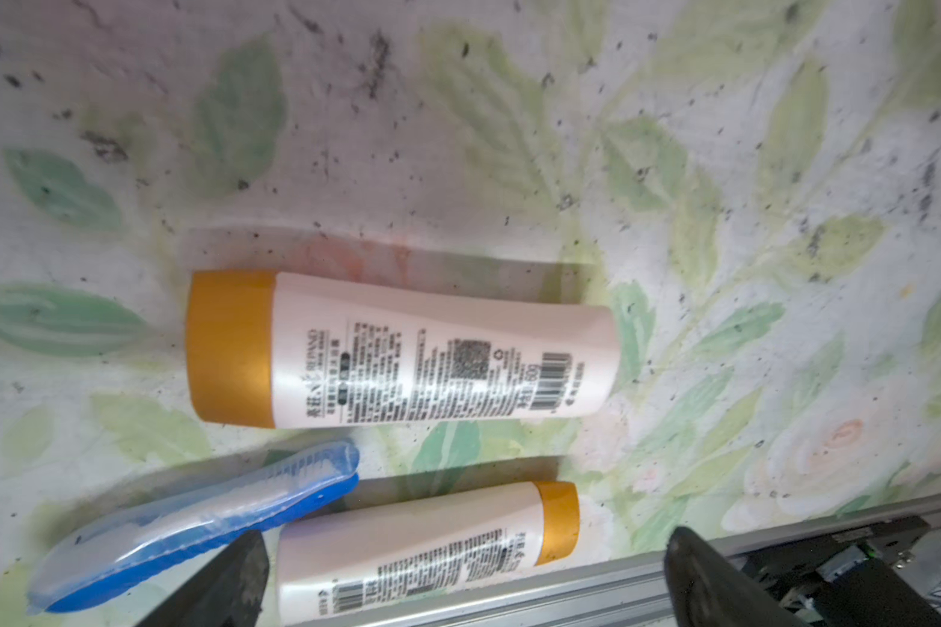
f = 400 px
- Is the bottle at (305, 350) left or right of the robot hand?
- It's left for the bottle at (305, 350).
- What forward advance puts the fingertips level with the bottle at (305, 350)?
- The bottle at (305, 350) is 23 millimetres ahead.
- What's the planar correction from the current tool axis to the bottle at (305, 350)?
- Move 40 millimetres to the left and 39 millimetres up.
